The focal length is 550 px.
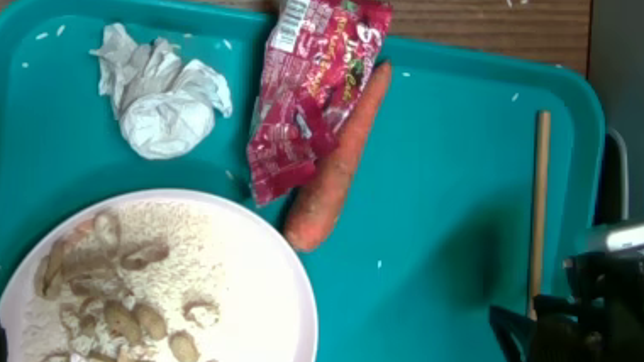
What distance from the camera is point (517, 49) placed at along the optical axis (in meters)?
0.40

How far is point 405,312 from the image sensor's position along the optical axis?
0.39 meters

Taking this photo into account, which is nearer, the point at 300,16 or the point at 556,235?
the point at 300,16

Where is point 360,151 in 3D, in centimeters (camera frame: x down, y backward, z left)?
(-1.9, -34.3, -2.2)

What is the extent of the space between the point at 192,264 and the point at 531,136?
0.846ft

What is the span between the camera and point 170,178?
32.2cm

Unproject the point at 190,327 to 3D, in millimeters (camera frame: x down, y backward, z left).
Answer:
(87, -327, 79)

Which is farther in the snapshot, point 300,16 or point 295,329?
point 295,329

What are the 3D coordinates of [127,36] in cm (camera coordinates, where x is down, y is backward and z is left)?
(-8.0, -29.1, 10.8)

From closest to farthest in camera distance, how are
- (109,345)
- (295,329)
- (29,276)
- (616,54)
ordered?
1. (29,276)
2. (109,345)
3. (295,329)
4. (616,54)

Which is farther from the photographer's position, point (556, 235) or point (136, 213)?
point (556, 235)

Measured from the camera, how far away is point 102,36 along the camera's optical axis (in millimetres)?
297

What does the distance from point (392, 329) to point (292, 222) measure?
119 mm

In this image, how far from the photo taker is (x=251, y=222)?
12.65 inches

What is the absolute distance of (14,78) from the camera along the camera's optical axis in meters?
0.28

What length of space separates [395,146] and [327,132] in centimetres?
6.3

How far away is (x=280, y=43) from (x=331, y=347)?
20.3cm

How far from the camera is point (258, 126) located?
0.31 m

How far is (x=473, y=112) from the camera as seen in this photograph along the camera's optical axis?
1.289 feet

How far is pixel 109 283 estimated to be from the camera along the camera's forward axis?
0.31 m

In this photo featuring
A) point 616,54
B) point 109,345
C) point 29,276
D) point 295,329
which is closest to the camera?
point 29,276

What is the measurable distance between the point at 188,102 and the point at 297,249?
0.11 m

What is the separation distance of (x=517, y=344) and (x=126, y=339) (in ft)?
0.79
